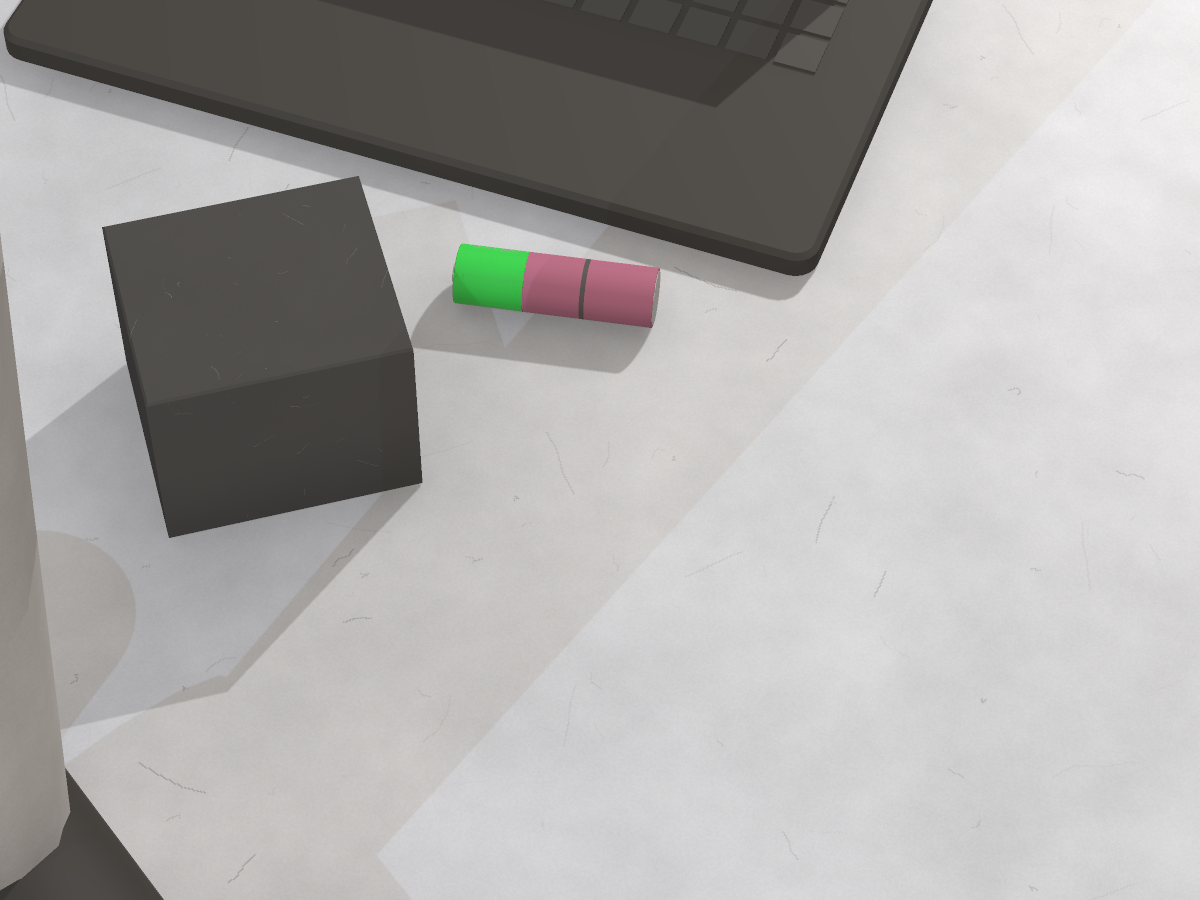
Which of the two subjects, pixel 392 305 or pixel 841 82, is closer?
pixel 392 305

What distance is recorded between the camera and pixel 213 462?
40.11 inches

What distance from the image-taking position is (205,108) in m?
1.16

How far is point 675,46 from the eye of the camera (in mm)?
1167

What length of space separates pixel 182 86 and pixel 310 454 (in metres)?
0.19

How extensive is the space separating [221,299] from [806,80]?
258mm

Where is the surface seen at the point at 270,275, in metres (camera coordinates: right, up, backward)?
(-0.106, 0.056, -1.021)

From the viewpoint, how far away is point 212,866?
38.12 inches

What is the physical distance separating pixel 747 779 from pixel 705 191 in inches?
9.34

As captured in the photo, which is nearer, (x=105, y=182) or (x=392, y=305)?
(x=392, y=305)

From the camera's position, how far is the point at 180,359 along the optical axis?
3.277 feet

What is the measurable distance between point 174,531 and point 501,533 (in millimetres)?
108

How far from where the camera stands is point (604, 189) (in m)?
1.12

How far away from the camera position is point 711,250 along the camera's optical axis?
111.7cm

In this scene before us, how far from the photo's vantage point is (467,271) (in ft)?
3.58

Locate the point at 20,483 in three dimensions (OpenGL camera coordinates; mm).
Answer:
(-126, -7, -690)

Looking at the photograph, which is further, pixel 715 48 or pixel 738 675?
pixel 715 48
